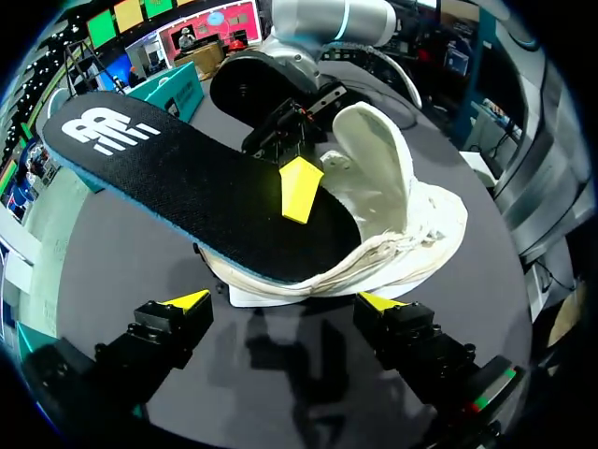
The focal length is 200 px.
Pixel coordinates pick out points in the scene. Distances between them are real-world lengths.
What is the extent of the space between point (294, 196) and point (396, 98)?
1.749 ft

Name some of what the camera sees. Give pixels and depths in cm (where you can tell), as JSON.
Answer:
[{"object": "insole", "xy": [177, 178], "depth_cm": 8.2}, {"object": "shoe", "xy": [402, 215]}]

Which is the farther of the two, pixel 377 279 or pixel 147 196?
pixel 377 279

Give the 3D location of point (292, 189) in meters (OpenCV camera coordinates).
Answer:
(0.000, -0.022, 0.124)

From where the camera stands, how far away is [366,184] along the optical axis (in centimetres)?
15.9

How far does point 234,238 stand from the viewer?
0.10 metres

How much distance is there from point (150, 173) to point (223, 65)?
0.12 m

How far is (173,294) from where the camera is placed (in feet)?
0.65

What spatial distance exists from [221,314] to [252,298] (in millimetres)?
45

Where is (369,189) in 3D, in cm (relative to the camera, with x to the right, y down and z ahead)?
(6.6, -3.0, 16.0)

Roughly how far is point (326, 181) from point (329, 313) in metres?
0.12

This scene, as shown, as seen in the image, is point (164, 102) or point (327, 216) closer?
point (327, 216)

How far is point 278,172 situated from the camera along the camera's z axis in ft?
0.43

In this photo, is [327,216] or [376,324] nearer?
[376,324]

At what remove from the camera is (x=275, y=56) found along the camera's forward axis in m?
0.17

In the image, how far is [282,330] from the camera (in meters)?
0.17

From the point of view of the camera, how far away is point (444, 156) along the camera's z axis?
284mm

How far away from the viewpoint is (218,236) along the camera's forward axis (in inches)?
3.62
